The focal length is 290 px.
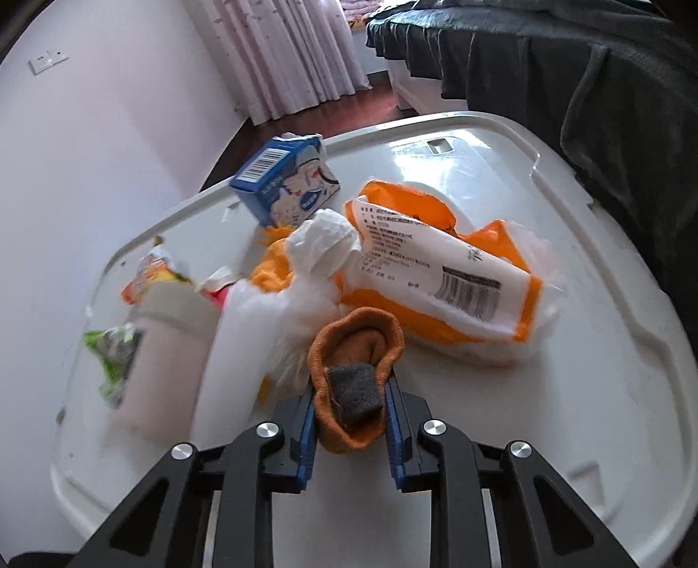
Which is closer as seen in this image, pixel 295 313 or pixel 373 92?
pixel 295 313

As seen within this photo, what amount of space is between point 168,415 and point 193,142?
4.534 ft

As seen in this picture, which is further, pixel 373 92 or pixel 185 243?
pixel 373 92

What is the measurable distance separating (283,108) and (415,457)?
204.7 centimetres

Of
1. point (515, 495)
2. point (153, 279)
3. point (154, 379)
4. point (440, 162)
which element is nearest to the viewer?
point (515, 495)

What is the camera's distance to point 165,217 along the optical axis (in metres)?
0.345

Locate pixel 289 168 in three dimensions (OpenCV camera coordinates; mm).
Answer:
(-44, -88, 200)

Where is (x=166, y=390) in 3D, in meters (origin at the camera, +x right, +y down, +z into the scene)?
(-0.087, 0.048, 0.108)

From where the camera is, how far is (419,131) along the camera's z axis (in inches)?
10.84

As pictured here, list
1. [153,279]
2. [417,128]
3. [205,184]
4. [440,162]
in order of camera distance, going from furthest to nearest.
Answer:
[205,184]
[417,128]
[440,162]
[153,279]

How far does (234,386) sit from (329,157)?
0.257m

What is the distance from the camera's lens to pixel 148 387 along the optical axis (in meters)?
0.102

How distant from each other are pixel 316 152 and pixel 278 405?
0.190m

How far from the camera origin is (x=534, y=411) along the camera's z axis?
101 millimetres

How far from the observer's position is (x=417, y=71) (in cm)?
52.8

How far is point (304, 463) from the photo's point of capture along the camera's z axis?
6.8 cm

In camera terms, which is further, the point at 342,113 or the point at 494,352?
the point at 342,113

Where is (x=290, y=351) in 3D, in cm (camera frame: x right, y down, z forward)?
(-2.7, 3.0, 12.5)

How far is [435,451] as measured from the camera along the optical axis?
6.7 centimetres

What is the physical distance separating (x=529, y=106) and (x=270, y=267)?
305mm

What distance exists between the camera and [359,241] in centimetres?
13.6

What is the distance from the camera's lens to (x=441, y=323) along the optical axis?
11.8cm

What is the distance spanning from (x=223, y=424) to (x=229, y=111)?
193.0 centimetres
